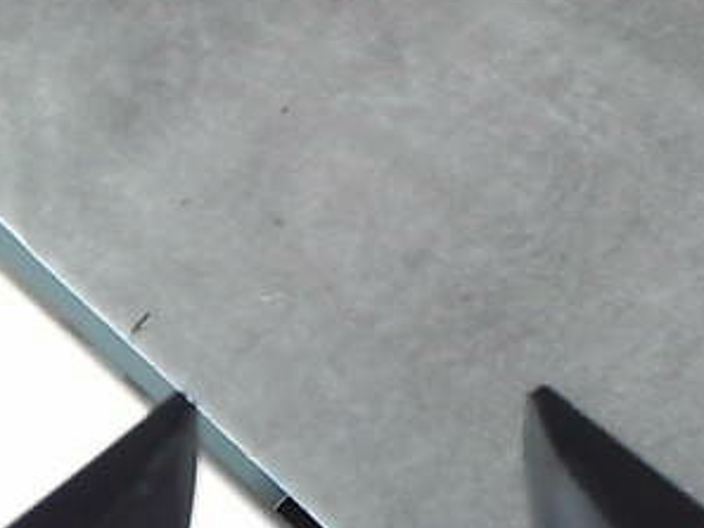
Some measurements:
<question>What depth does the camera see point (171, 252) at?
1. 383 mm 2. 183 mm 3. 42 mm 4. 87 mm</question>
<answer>1</answer>
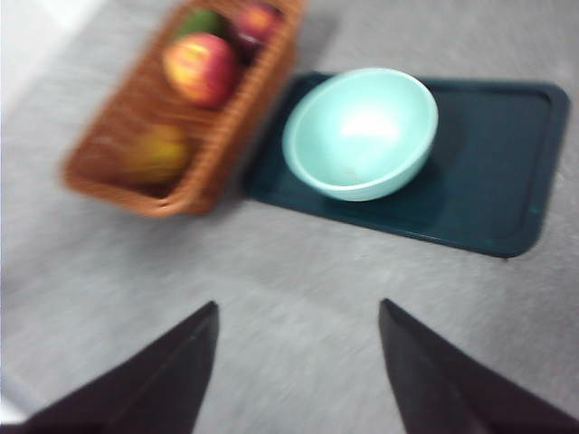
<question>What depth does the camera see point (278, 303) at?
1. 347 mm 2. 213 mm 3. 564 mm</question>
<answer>1</answer>
